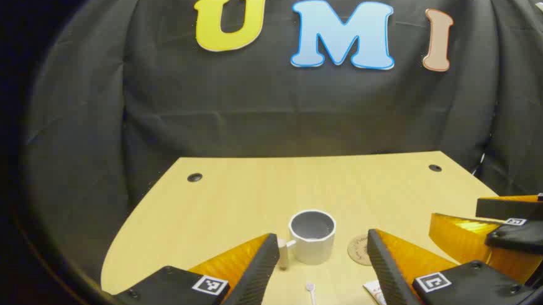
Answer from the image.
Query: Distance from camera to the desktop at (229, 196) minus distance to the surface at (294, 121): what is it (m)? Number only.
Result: -0.187
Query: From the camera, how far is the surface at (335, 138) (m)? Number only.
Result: 0.716
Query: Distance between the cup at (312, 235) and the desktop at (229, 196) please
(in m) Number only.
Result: 0.273
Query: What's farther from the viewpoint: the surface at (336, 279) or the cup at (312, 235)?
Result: cup at (312, 235)
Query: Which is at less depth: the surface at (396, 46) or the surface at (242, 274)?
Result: surface at (242, 274)
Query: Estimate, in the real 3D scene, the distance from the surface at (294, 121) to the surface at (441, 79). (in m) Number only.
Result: 0.638
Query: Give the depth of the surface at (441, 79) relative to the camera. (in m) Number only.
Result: 0.503
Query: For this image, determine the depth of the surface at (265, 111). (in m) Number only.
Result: 0.730
